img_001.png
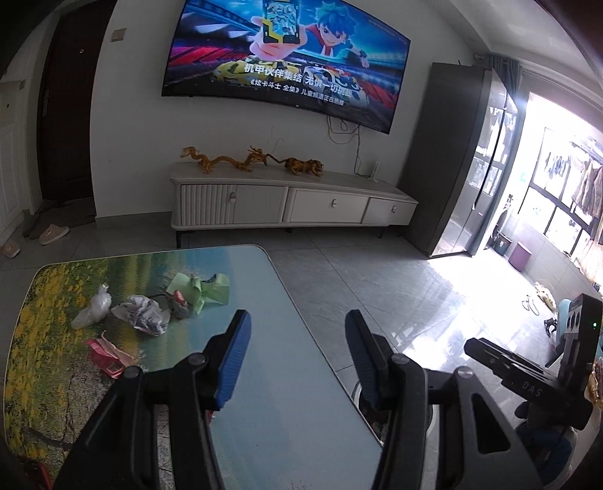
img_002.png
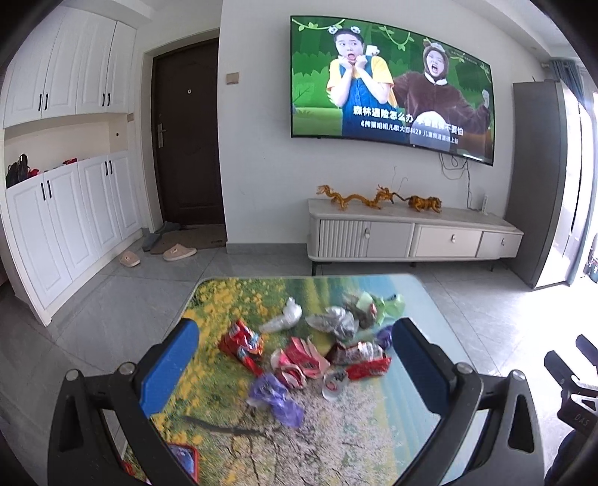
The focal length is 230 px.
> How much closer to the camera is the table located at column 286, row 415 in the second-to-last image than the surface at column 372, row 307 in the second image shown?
15.0 cm
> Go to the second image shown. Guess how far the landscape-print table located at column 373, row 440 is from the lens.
roughly 21.8 cm
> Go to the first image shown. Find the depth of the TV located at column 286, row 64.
roughly 98.3 cm
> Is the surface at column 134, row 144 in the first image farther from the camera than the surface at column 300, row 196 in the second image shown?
no
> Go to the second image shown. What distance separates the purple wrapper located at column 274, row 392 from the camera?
roughly 26.7 cm
